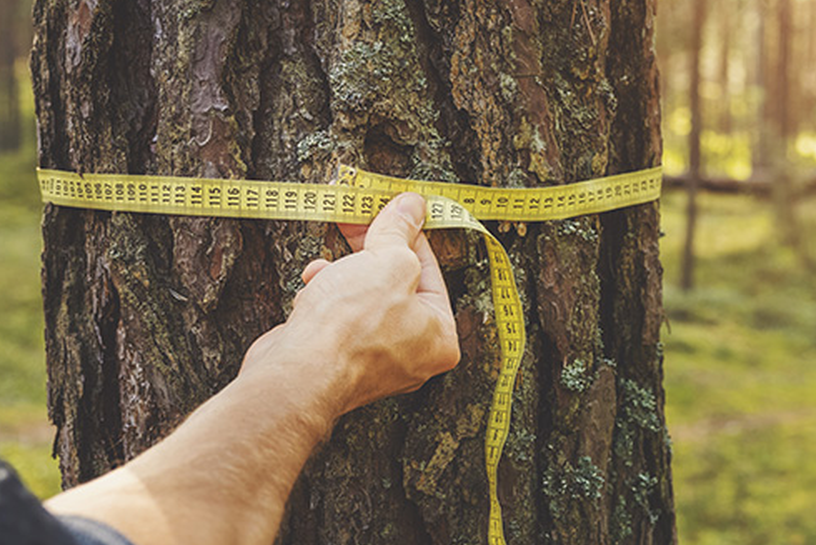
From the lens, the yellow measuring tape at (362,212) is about 29.4 inches away.
